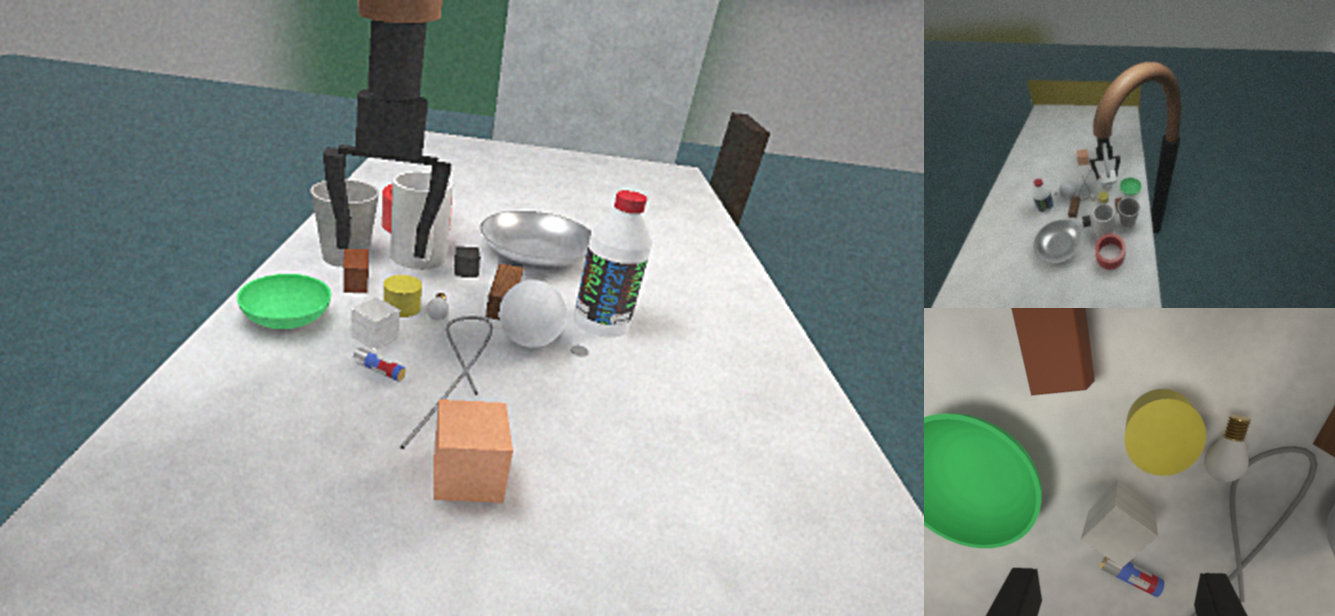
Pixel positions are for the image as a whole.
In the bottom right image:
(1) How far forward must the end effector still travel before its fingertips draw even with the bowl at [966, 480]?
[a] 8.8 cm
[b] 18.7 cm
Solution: a
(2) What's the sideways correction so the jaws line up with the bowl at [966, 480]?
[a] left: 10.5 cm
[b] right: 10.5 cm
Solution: a
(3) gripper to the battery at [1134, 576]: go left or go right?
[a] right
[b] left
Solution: a
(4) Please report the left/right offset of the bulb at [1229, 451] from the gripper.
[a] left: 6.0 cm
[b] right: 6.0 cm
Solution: b
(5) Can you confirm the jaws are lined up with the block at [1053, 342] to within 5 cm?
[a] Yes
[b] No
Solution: b
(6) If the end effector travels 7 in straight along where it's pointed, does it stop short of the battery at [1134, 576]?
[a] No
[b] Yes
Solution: a
